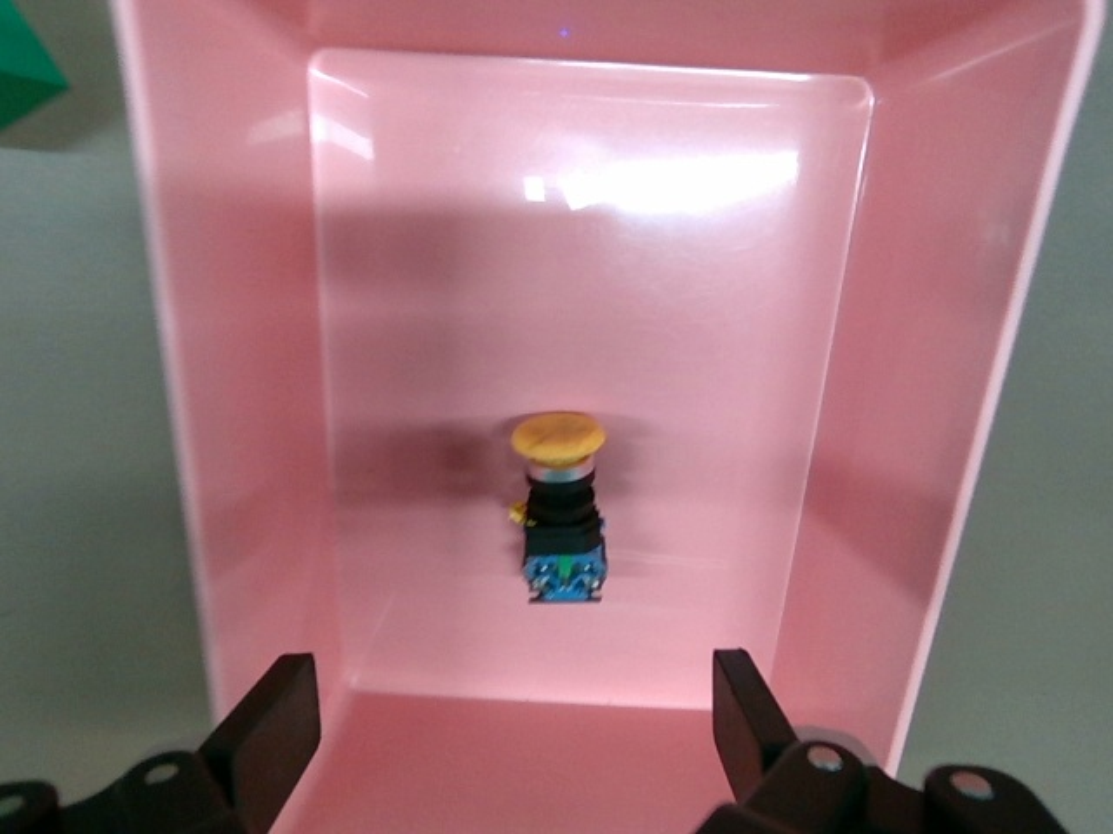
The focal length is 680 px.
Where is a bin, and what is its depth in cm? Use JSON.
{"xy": [246, 348], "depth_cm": 24.1}
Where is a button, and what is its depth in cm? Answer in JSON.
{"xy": [557, 504], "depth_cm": 28.6}
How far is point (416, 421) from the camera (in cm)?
30.5
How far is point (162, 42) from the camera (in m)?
0.18
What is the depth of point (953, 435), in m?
0.20
